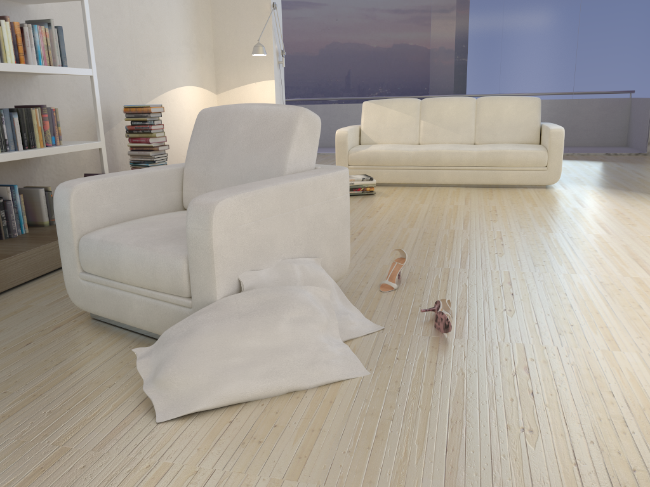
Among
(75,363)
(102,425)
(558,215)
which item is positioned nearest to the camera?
(102,425)

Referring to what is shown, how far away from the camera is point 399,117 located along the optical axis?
6.06 metres

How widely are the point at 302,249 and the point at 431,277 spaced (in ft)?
2.82

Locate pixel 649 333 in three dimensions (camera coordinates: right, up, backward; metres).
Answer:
(1.20, -0.34, -2.09)

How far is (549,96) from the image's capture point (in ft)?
26.2

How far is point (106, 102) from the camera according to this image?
453 centimetres

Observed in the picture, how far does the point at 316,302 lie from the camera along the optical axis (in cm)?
194

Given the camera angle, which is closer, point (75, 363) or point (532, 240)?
point (75, 363)

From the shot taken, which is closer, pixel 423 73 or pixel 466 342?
pixel 466 342

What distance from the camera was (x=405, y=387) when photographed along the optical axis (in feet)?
5.72

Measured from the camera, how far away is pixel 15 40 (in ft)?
10.3

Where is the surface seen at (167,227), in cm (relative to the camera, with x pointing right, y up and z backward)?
(-62, 6, -223)

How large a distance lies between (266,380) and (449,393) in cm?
55

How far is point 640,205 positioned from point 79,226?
4084 millimetres

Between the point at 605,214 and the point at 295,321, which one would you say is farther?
the point at 605,214

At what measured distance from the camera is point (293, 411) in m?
1.62

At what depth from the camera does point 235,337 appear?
1.73 meters

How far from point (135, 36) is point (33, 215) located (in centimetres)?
221

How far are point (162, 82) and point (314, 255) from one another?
3.73m

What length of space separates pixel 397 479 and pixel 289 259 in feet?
3.29

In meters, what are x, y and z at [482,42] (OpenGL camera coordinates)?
(2.25, 2.86, -8.02)

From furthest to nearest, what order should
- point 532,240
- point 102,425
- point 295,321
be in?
point 532,240
point 295,321
point 102,425

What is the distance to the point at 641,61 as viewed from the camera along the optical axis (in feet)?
24.9
